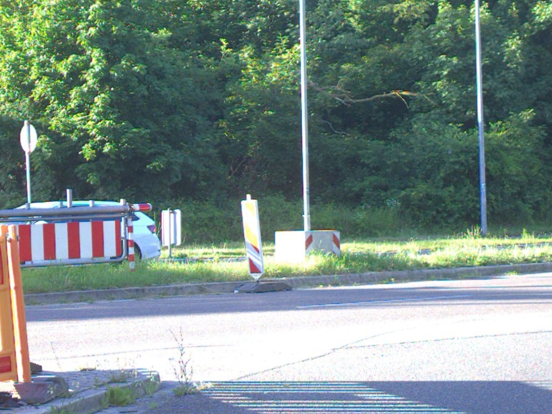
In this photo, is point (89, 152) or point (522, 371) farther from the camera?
point (89, 152)

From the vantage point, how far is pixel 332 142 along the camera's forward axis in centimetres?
6046

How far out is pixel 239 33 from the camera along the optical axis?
69.8m

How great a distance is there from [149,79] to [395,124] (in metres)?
13.4

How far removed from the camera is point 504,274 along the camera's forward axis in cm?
3056

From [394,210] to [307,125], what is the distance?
438 cm

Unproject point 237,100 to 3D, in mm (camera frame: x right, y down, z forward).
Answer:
(-1365, -3803, 69496)

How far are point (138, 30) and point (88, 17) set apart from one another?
1.75 meters

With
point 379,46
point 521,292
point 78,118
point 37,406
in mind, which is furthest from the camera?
point 379,46

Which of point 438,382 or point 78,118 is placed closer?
point 438,382

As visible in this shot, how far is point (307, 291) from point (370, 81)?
36.9m

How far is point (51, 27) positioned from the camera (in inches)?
2169

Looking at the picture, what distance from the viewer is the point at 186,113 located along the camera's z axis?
5945cm

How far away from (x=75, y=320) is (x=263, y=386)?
795 cm

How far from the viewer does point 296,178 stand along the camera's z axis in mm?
60940

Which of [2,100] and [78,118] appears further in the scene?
[2,100]

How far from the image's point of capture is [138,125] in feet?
180

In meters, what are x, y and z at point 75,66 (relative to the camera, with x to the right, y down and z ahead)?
(-5.77, -4.02, 55.81)

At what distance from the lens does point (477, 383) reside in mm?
14575

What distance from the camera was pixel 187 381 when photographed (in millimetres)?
14637

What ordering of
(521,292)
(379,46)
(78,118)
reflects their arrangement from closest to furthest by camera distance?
(521,292) < (78,118) < (379,46)

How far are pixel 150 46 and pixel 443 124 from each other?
11.3 meters

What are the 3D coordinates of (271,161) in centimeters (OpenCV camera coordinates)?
(-15, -144, 6245)
